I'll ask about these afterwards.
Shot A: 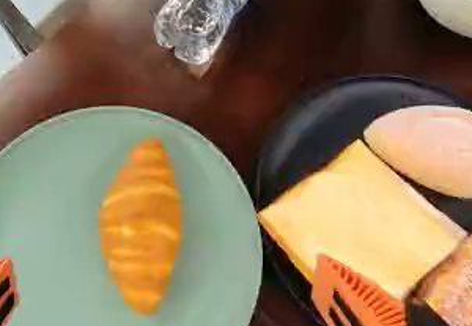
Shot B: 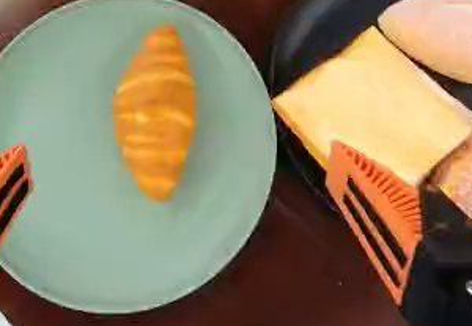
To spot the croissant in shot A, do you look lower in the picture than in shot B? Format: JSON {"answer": "yes"}
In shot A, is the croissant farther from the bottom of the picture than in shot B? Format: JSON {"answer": "no"}
